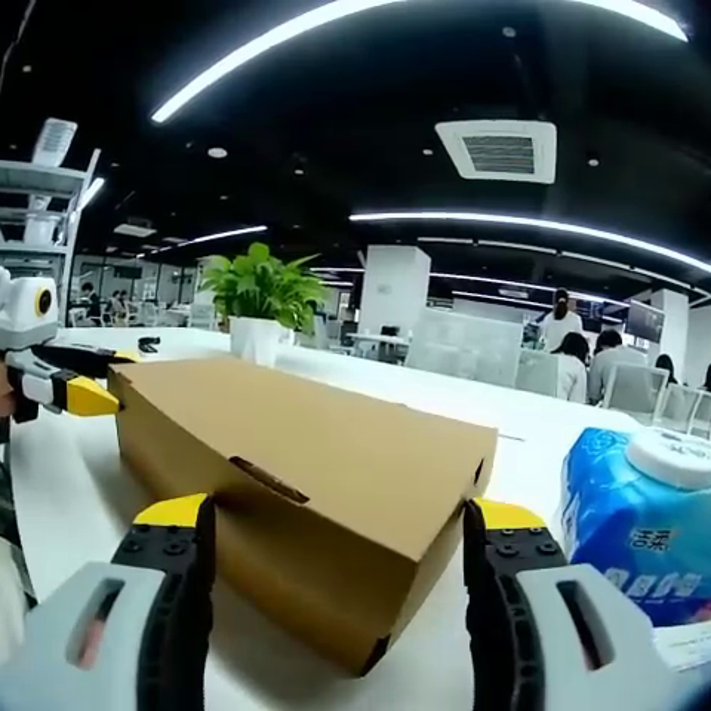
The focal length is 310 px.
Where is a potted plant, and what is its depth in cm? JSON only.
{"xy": [265, 295], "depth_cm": 79.3}
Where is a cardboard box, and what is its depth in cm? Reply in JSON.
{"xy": [341, 488], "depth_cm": 10.4}
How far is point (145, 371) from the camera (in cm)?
23.3
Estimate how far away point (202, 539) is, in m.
0.082
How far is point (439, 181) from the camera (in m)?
2.915
